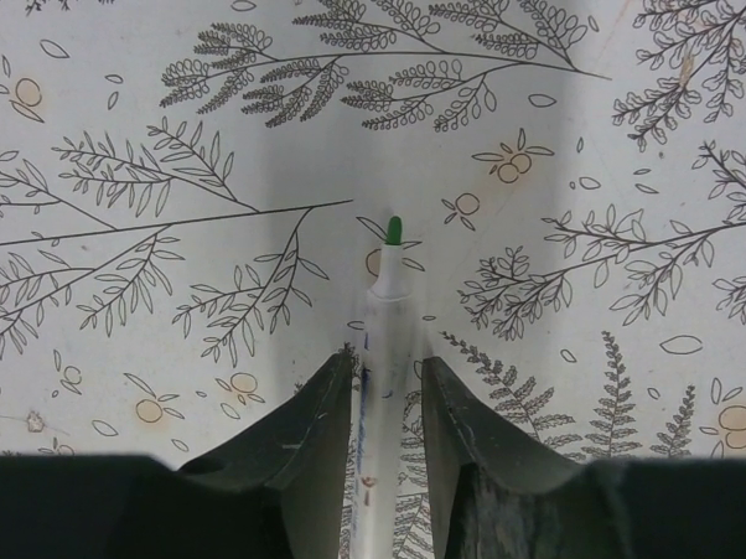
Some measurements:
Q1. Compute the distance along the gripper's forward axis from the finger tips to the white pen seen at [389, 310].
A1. 1.1 cm

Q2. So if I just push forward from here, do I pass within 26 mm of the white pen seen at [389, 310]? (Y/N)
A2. Y

